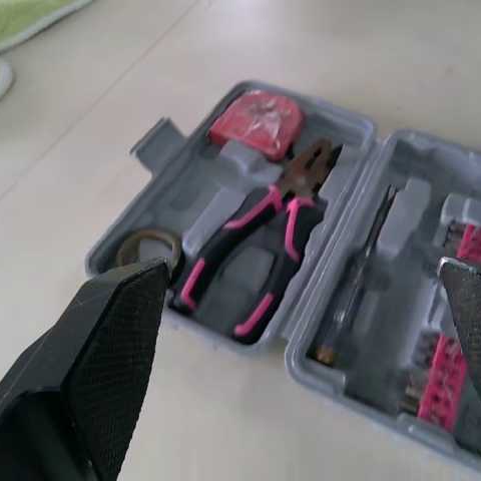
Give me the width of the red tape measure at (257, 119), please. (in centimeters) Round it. Roughly 6 centimeters.
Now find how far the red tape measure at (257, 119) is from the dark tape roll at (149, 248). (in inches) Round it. I'd say 5 inches.
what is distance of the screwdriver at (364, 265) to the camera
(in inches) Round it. It's roughly 9 inches from the lens.
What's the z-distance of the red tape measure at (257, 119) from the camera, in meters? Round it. 0.29 meters or so.
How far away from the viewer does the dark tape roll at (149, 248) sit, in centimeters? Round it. Somewhere near 25 centimeters.
